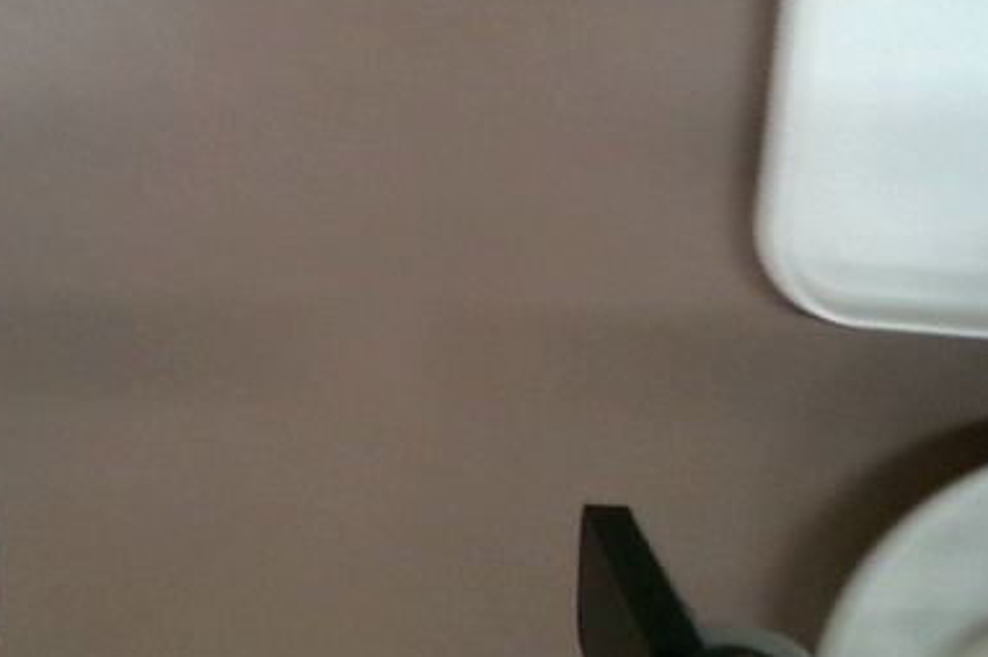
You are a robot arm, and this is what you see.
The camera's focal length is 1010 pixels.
In the wrist camera view, aligning the jaws with the tray near 963,179 takes a move of 21.4 centimetres right and 4.9 centimetres up.
Along the tool axis, the tray near 963,179 sits beyond the tool tip by 17.1 centimetres.
